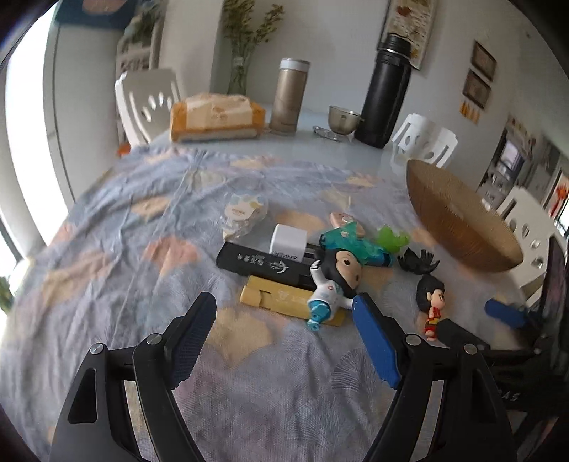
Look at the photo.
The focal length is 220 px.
To slip past the patterned cloth located at column 142, row 248 without contact, should the gripper travel along the left or right part of the frame?
Right.

If the patterned cloth located at column 142, row 248 were pushed to the left in the image, would it end up nearer the photo's centre?
No.

